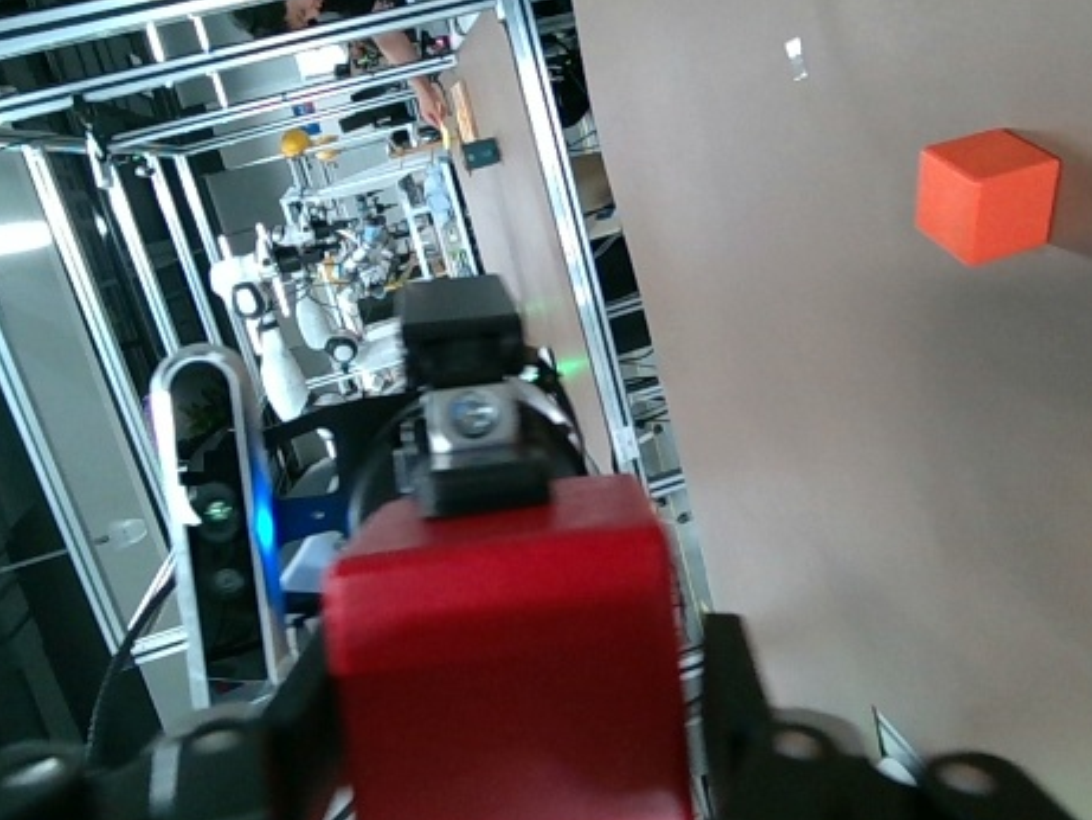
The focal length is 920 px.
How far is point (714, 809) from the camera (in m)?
0.13
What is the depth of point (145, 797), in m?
0.11
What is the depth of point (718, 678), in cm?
13.3
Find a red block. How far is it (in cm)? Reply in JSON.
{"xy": [503, 645], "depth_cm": 13.5}
